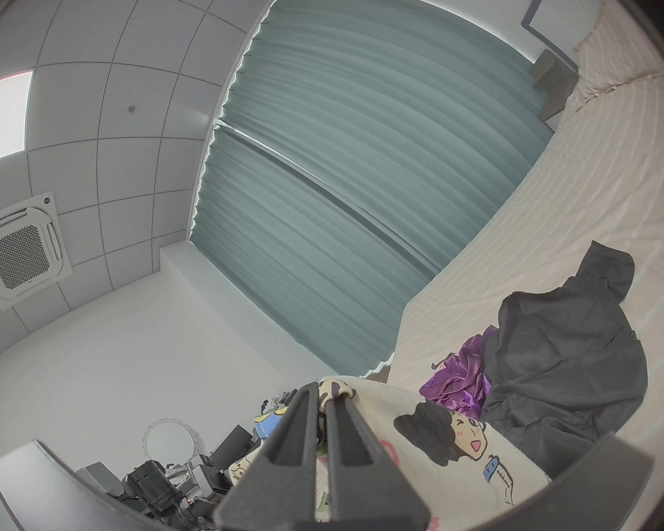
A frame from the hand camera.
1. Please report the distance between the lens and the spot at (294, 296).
2.11 metres.
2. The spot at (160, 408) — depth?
1.27 metres.
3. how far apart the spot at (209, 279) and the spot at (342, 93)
2.35 metres.
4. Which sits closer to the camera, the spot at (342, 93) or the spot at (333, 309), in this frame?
The spot at (342, 93).
